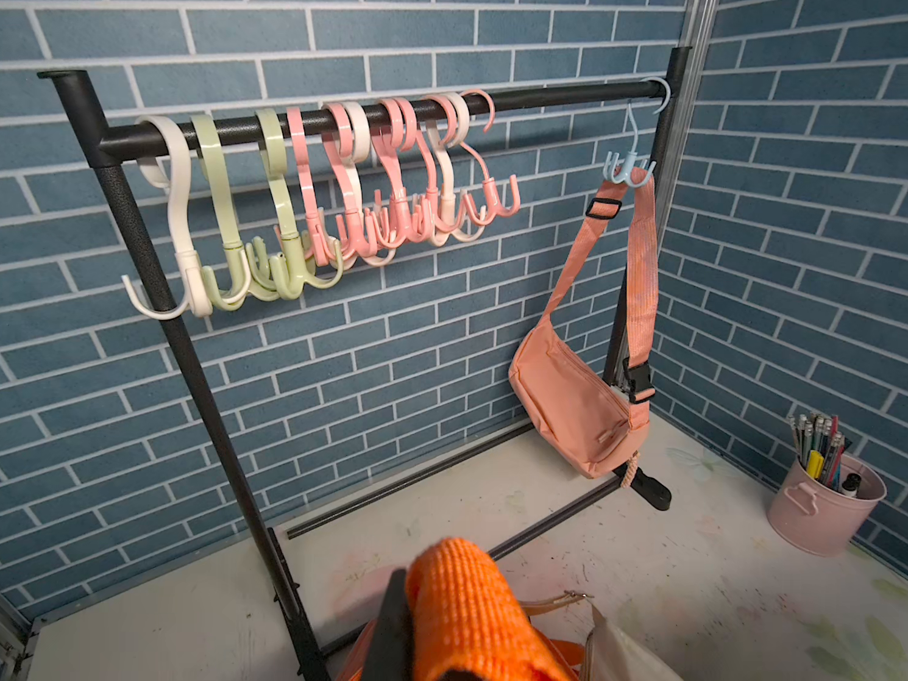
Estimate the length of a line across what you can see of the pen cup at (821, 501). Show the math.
Real span: about 15.1 cm
Opposite edges: (790, 542), (855, 458)
Span in the image = sqrt((855 - 790)^2 + (542 - 458)^2) = 106 px
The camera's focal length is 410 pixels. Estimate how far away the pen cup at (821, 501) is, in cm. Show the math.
Depth = focal length * real span / span in the image = 410 * 15.1 / 106 = 58.4 cm
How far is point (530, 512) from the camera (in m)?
0.691
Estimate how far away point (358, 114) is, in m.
0.318
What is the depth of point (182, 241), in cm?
29.0
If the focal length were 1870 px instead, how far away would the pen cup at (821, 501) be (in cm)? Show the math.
Depth = focal length * real span / span in the image = 1870 * 15.1 / 106 = 266.4 cm
